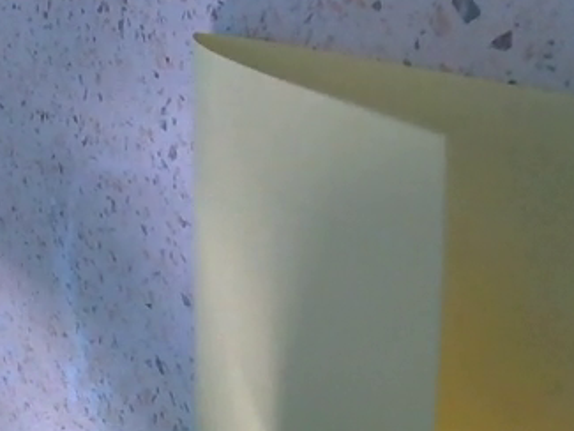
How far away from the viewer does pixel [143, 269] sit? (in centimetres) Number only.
18.0
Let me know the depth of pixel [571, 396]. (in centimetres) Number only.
9.0
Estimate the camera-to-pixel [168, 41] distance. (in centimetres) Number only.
15.5
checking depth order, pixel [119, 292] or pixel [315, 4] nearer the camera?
pixel [315, 4]
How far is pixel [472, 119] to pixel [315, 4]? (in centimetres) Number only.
3.7
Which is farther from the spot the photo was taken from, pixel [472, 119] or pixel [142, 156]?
pixel [142, 156]
